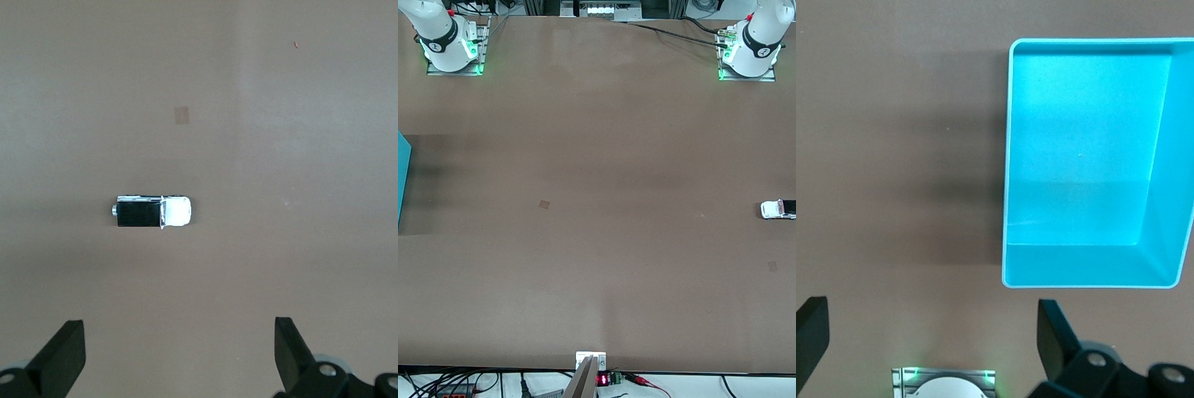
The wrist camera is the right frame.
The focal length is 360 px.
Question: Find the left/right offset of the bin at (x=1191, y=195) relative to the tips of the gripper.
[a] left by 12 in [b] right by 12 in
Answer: b

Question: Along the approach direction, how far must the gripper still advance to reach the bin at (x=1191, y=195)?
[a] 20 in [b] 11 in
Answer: b

